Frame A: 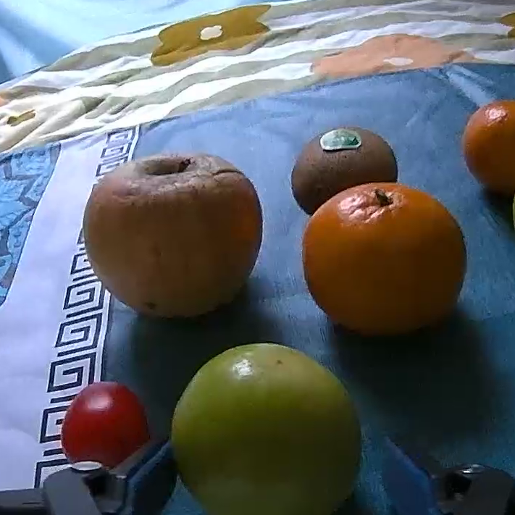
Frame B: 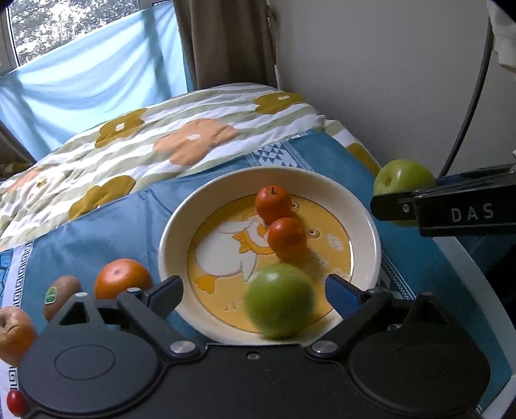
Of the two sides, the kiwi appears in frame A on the right.
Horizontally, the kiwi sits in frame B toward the left.
